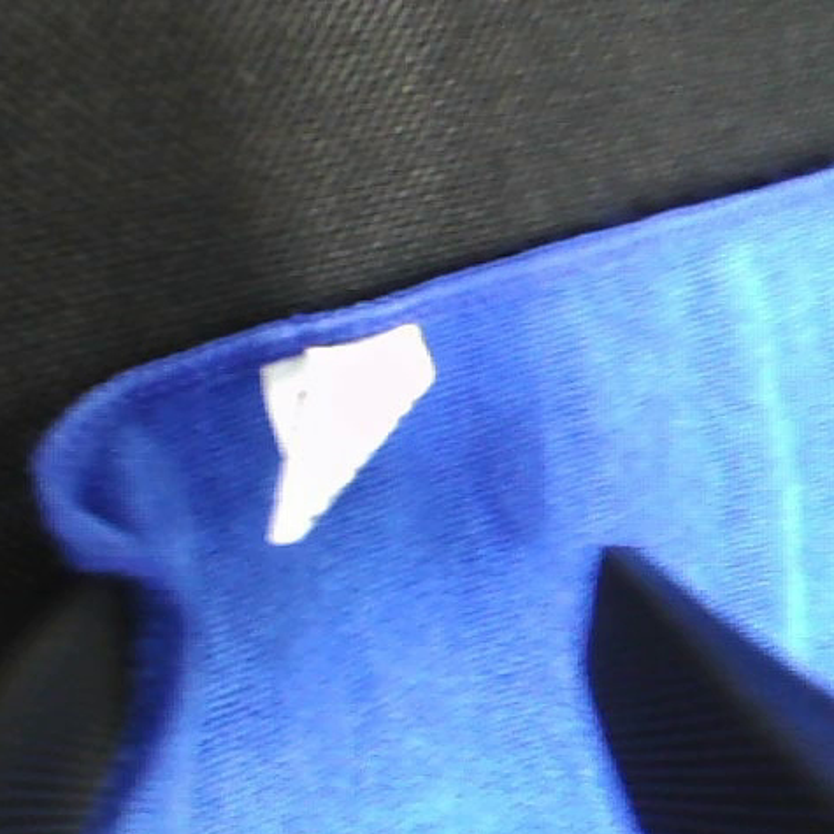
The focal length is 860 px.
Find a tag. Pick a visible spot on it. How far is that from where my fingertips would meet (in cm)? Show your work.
Where the fingertips would meet: at (356, 610), depth: about 12.1 cm
Tag: at (337, 399), depth: about 12.6 cm
Ahead = object depth - fingertip depth = 12.6 - 12.1 = 0.5 cm
Right of the fingertips: about -0.3 cm
Down from the fingertips: about -2.9 cm
Total distance = sqrt(ahead^2 + right^2 + down^2) = sqrt(0.5^2 + (-0.3)^2 + (-2.9)^2) = 3.0 cm
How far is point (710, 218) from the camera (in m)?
0.147
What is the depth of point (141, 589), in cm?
11.8
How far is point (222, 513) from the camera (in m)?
0.122
